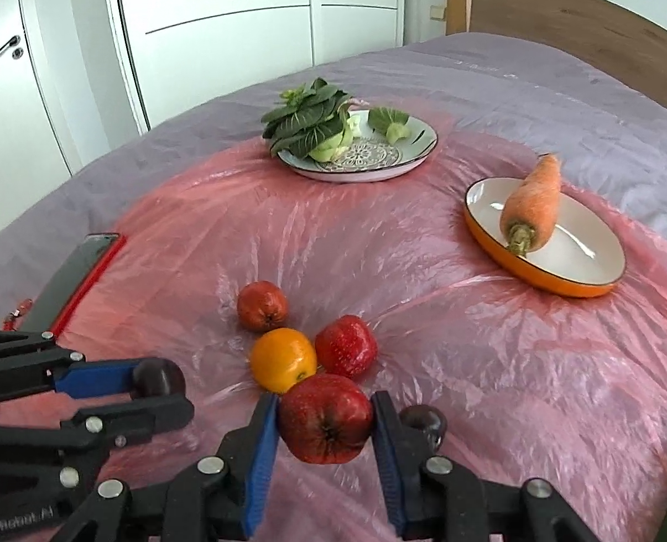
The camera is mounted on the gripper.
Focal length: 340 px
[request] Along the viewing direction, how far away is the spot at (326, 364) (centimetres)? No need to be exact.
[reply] 18
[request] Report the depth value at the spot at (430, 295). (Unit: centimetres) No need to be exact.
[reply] 22
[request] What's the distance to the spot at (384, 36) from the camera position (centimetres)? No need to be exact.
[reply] 138
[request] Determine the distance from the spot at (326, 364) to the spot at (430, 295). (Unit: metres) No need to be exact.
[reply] 0.09
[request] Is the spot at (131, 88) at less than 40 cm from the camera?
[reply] no
